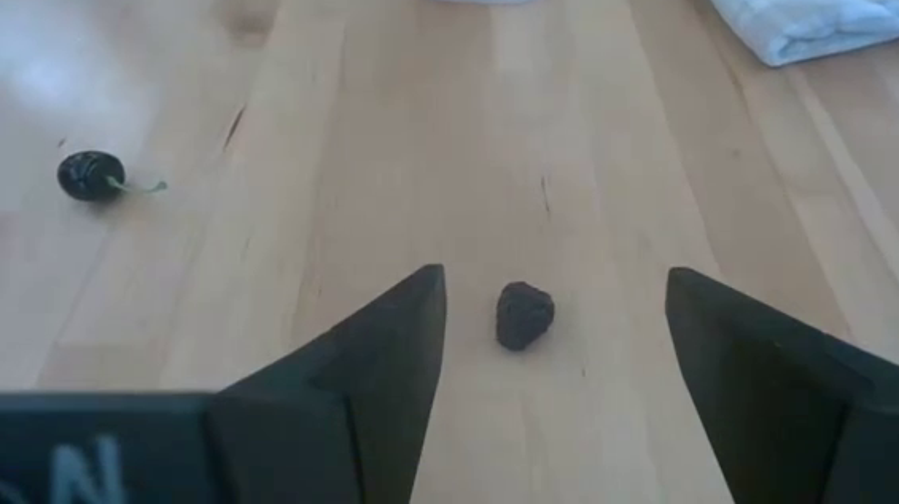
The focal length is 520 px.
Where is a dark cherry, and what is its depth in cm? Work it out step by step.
Pixel: (91, 170)
Edge pixels: (91, 151), (91, 201)
Size in pixels = 201 - 151 = 50 px
True size ≈ 2.3 cm
Depth = focal length · true size / size in pixels = 520 · 2.3 / 50 = 23.9 cm
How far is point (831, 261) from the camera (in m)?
0.24
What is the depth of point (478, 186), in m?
0.26
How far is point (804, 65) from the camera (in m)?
0.32
